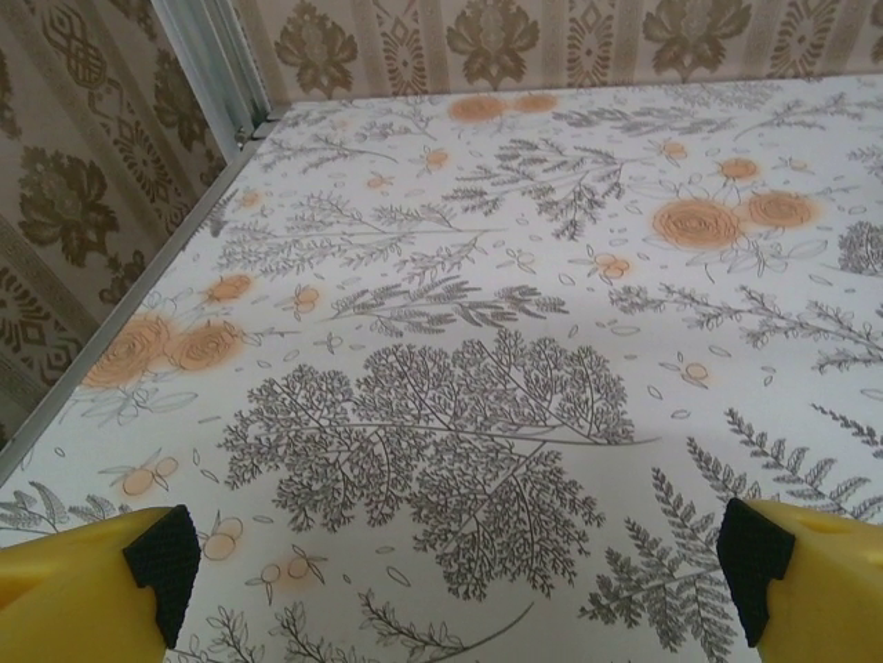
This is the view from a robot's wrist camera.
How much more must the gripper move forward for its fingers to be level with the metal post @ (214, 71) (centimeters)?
About 39.7 cm.

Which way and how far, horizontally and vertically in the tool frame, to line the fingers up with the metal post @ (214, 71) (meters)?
Move the gripper 0.186 m left and 0.074 m up.

